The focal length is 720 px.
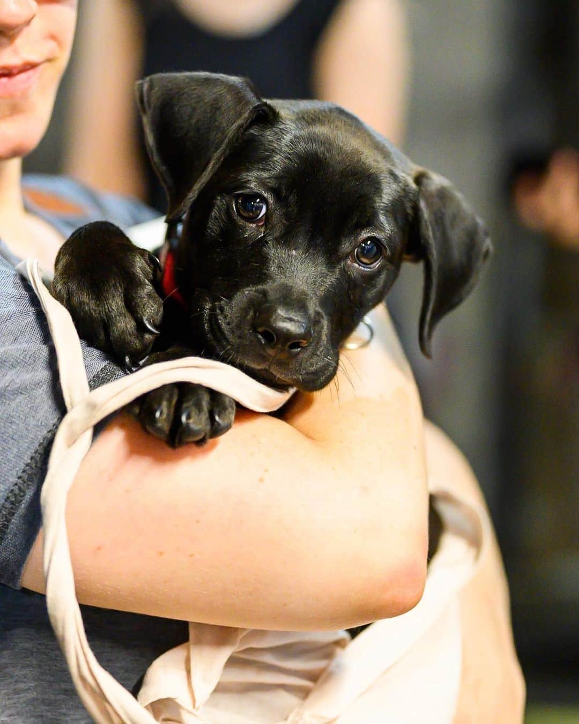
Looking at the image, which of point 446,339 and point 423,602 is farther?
point 446,339

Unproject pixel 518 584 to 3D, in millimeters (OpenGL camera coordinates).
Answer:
(1077, -1047, -3373)

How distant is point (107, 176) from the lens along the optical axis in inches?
114

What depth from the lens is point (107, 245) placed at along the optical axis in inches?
43.5

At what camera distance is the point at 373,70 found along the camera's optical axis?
2.83 metres

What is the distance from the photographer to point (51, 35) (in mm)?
1266

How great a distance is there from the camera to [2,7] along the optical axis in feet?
3.44

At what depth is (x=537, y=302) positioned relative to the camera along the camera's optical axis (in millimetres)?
3396

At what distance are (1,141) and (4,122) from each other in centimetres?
3

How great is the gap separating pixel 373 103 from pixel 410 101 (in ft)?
1.34

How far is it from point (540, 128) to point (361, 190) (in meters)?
2.37

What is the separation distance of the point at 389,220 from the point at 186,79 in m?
0.45

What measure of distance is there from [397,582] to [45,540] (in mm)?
427

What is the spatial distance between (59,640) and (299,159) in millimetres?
877

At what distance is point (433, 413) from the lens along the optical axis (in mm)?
3389

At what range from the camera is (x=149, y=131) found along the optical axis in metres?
1.29

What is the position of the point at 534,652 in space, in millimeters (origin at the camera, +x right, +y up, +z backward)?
(1114, -1323, -3258)

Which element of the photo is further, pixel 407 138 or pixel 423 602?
pixel 407 138

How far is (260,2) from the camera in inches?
109

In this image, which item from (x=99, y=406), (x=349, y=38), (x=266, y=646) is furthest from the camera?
(x=349, y=38)

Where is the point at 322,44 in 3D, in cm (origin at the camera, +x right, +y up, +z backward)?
(13, 120, -272)

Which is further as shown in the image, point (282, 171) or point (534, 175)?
point (534, 175)

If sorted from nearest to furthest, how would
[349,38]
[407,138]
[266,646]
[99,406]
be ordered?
[99,406] < [266,646] < [349,38] < [407,138]
